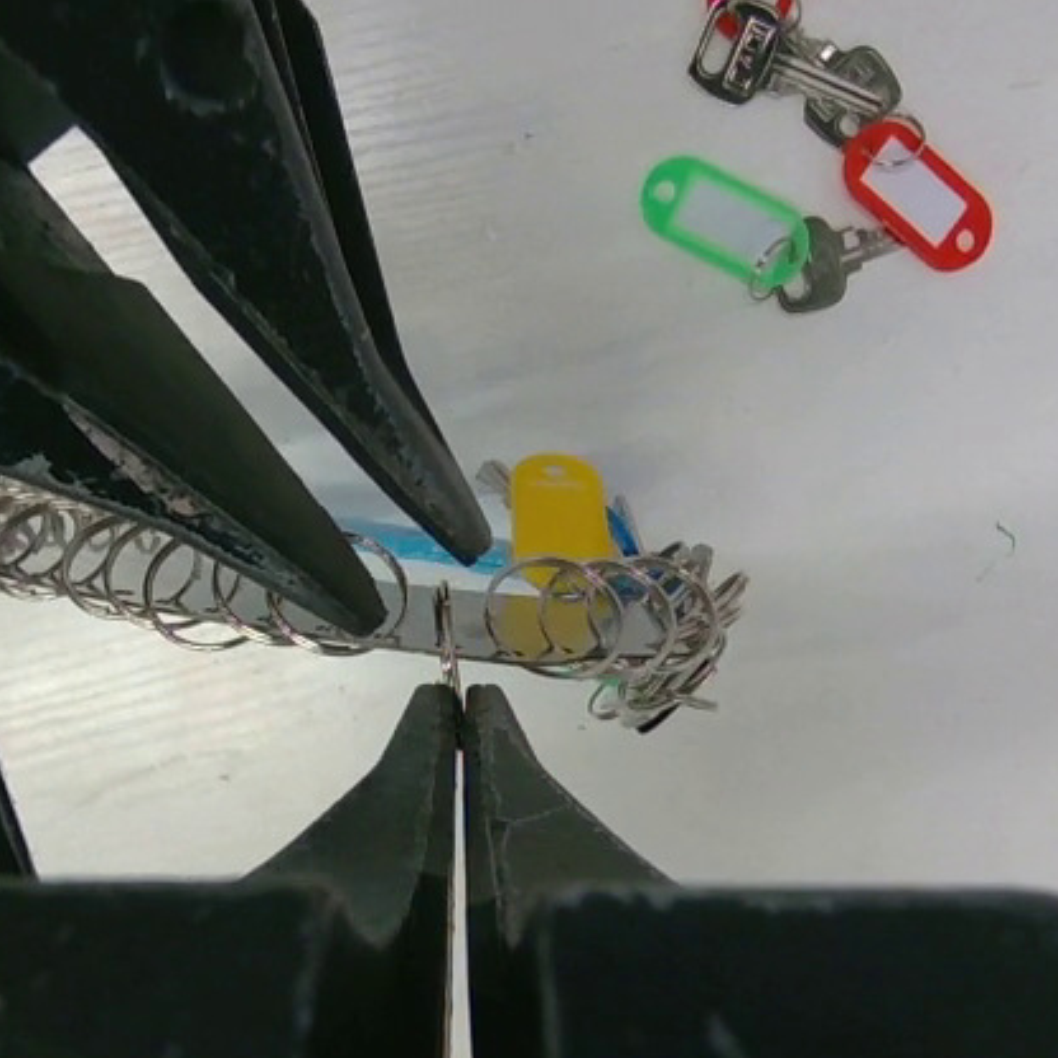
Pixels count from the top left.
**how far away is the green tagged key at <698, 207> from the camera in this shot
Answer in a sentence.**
It's 26.7 cm away.

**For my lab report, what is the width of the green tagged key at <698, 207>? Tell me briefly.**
2.2 cm, roughly.

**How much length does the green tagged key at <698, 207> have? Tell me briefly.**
4.9 cm, roughly.

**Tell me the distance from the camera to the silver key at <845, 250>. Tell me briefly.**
Depth: 27.1 cm.

